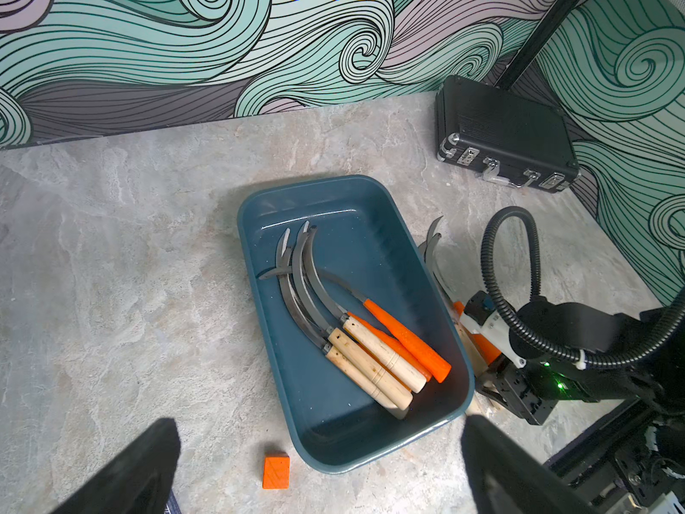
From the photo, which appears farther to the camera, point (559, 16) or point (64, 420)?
point (559, 16)

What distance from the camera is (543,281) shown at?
573 mm

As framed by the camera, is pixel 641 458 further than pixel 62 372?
Yes

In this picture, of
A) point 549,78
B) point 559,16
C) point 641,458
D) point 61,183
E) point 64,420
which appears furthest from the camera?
point 549,78

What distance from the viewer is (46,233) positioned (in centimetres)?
37.8

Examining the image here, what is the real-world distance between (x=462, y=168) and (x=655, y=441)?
51.8 centimetres

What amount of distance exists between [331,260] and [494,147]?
398 millimetres

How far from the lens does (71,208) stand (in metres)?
0.40

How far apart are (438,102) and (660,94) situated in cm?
40.3

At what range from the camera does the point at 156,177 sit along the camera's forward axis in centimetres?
45.3

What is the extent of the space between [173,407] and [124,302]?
0.15 meters

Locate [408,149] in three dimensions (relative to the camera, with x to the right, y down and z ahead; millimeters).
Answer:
(136, -212, 625)

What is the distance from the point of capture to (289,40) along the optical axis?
49.2 cm

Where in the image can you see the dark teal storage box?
(251,231)

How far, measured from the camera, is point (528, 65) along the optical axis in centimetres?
76.6

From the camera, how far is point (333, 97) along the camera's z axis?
0.62 metres

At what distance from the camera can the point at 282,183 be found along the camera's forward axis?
1.676 ft

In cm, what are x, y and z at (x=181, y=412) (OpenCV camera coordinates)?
(-19.9, 18.0, 33.9)
